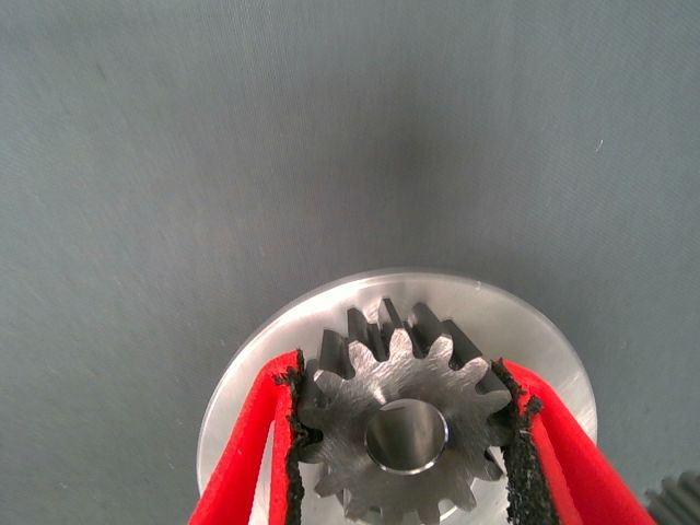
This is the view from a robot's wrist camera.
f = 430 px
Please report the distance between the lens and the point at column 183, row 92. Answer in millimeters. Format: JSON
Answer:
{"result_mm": 112}
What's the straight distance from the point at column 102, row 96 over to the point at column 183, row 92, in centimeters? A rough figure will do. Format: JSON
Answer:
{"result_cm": 2}
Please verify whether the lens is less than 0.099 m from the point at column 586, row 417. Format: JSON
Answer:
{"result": false}
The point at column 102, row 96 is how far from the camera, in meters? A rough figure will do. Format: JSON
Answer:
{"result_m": 0.11}
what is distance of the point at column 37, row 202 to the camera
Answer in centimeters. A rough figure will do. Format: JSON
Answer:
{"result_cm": 12}
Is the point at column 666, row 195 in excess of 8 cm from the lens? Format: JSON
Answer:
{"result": true}
